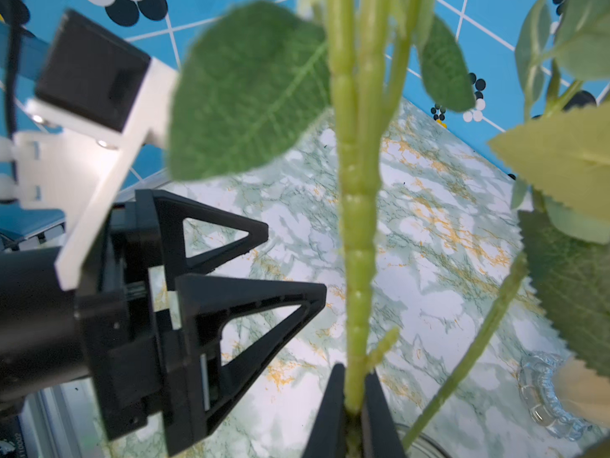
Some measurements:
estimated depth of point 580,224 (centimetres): 7.0
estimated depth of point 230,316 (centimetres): 12.2
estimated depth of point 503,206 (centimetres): 48.4
